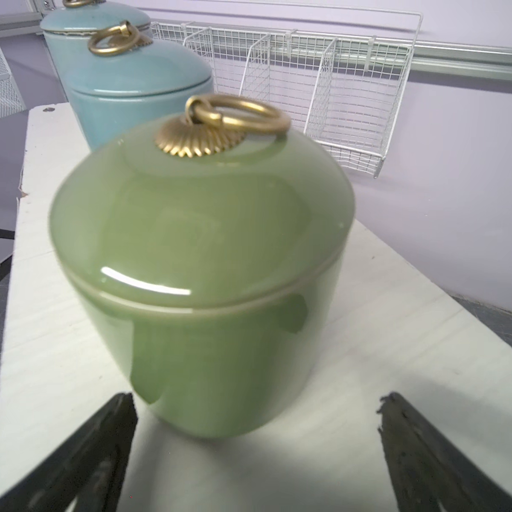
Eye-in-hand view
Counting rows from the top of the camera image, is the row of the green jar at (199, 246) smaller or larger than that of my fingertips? The row number is smaller for the green jar at (199, 246).
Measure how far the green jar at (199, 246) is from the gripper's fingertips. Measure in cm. That's about 6.4 cm.
